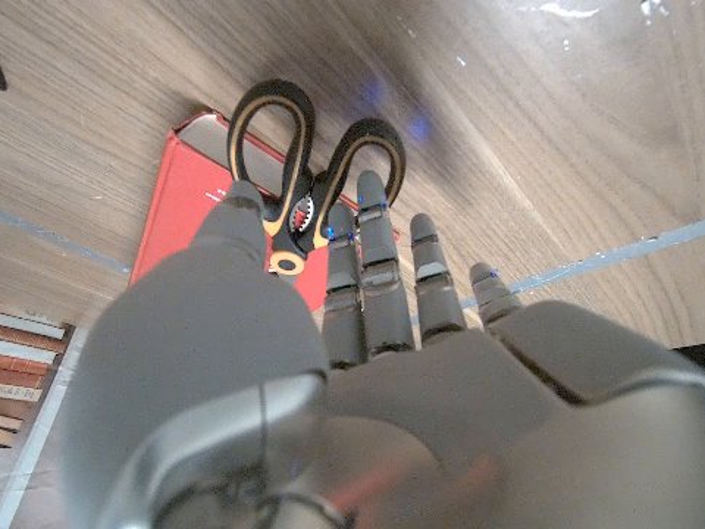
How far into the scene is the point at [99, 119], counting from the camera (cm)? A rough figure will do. Around 21 cm.
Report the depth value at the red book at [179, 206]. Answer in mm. 227 mm, roughly.
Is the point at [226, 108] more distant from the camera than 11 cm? yep
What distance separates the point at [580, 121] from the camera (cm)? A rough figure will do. I'd say 19 cm.
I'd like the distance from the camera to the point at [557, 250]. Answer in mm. It's roughly 270 mm from the lens.
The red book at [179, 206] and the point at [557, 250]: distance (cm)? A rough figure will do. It's about 29 cm.
